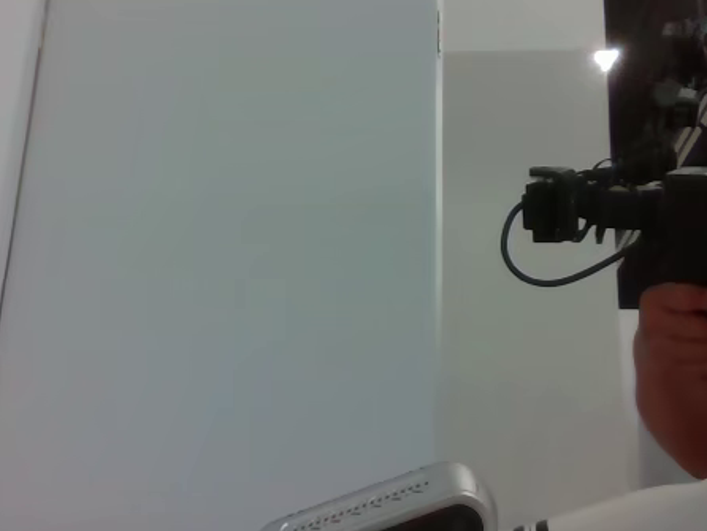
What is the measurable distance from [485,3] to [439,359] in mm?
1497

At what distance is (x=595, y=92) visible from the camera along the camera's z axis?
82.29 inches

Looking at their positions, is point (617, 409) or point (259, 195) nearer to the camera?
point (259, 195)

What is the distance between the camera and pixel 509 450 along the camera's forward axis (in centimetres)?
191.6

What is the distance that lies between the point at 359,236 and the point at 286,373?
5.42 inches

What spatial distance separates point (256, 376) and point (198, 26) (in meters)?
0.342

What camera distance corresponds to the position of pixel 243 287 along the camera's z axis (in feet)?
2.795

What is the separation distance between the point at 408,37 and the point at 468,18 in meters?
1.313

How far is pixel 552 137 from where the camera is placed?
2076mm

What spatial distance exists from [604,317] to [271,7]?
4.154ft

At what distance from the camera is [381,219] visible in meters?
0.864

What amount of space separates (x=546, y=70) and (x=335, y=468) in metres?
1.494

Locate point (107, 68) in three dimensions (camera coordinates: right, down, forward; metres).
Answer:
(-0.235, -0.188, 0.912)

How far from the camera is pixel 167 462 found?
0.816 m

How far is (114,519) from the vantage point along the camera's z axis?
2.643ft

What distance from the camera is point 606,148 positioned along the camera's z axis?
6.749 ft

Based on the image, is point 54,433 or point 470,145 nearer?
point 54,433

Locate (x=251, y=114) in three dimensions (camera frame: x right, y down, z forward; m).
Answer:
(-0.095, -0.140, 0.892)

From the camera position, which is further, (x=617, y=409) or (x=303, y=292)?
(x=617, y=409)

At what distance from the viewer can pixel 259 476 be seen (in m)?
0.809

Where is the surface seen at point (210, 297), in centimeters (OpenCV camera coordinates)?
(-12.7, 2.8, 85.1)
